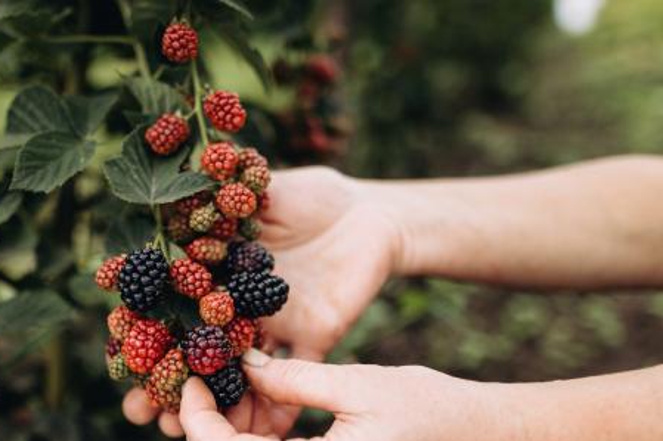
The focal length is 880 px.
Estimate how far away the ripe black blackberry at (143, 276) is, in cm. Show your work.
Edge pixels: (143, 247), (143, 313)
Physical size ≈ 2.6 cm
Size in pixels = 313 − 247 = 66 px
Distance = focal length × physical size ÷ size in pixels = 880 × 2.6 ÷ 66 = 34.7 cm
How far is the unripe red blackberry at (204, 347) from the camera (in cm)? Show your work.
Edge pixels: (203, 324), (203, 376)
Physical size ≈ 2.1 cm
Size in pixels = 376 − 324 = 52 px
Distance = focal length × physical size ÷ size in pixels = 880 × 2.1 ÷ 52 = 35.5 cm
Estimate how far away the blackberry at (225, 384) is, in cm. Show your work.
Edge pixels: (211, 392), (245, 374)
Physical size ≈ 1.6 cm
Size in pixels = √((245 − 211)² + (392 − 374)²) = 38 px
Distance = focal length × physical size ÷ size in pixels = 880 × 1.6 ÷ 38 = 37.1 cm
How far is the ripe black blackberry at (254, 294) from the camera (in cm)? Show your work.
Edge pixels: (226, 288), (289, 288)
Physical size ≈ 2.6 cm
Size in pixels = 289 − 226 = 63 px
Distance = focal length × physical size ÷ size in pixels = 880 × 2.6 ÷ 63 = 36.3 cm
